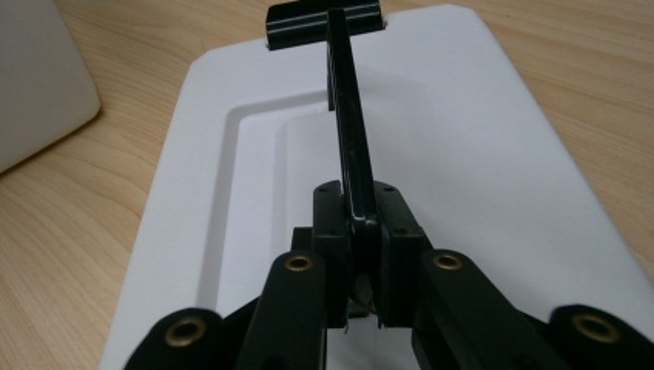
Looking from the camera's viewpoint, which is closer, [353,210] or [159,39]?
[353,210]

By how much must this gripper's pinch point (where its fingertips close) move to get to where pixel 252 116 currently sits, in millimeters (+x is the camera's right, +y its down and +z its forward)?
(-52, -46, 81)

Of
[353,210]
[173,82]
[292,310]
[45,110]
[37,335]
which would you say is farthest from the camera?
[173,82]

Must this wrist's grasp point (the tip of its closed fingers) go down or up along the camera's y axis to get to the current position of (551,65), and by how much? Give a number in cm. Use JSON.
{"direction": "up", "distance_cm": 7.6}

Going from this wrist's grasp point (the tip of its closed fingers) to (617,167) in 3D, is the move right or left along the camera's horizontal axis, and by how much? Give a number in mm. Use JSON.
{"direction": "right", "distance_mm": 129}

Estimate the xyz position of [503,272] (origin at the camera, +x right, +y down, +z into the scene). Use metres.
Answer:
(0.061, 0.030, 0.115)

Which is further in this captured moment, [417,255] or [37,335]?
[37,335]

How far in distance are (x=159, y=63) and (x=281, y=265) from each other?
0.812 feet

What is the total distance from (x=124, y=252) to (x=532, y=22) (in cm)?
28.2

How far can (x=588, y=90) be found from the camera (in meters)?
0.182

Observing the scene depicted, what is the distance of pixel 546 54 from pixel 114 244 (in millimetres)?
272

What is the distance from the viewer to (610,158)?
0.527ft

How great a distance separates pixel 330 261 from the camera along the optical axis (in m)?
0.075

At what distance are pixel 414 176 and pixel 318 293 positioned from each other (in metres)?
0.113

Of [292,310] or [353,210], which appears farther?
[353,210]

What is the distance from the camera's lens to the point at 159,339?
0.175ft

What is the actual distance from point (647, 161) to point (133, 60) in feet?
1.095

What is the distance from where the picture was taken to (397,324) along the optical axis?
0.077 meters

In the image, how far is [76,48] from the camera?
0.259m

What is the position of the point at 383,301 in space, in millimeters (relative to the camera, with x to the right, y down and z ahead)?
(13, 27, 76)

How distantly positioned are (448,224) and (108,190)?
0.636 feet

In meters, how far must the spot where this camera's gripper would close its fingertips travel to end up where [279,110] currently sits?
0.101

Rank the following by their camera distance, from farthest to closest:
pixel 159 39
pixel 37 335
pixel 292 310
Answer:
pixel 159 39
pixel 37 335
pixel 292 310

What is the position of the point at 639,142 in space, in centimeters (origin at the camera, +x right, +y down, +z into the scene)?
(15.2, -2.1, 16.2)

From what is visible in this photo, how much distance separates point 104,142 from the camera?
224mm

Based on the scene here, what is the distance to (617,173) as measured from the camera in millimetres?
156

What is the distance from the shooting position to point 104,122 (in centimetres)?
23.3
